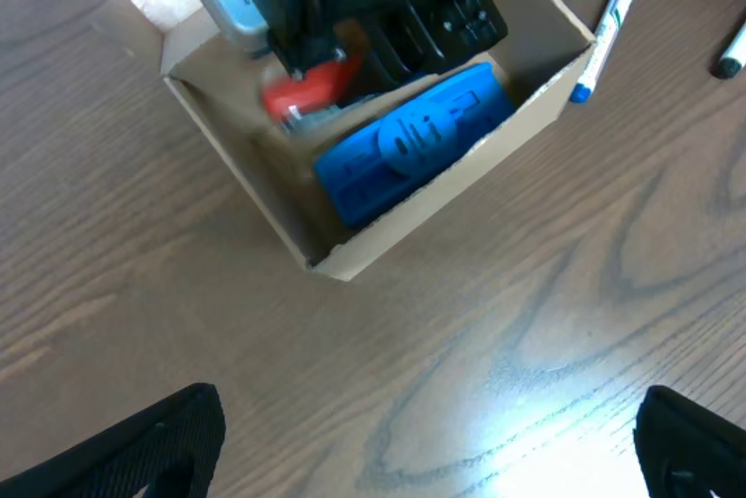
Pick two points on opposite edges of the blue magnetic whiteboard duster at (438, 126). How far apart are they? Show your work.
Real size ≈ 14.3 cm
Edge pixels: (330, 199), (500, 86)
Apparent size = sqrt((500 - 330)^2 + (199 - 86)^2) = 204 px
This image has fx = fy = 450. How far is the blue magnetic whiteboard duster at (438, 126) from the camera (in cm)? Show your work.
Distance from the camera = focal length * real size / apparent size = 450 * 14.3 / 204 = 31.5 cm
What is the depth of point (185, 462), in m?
0.083
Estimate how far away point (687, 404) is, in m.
0.081
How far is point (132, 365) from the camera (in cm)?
32.3
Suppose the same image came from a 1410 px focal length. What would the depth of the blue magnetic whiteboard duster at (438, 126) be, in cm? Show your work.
Distance from the camera = focal length * real size / apparent size = 1410 * 14.3 / 204 = 98.8 cm
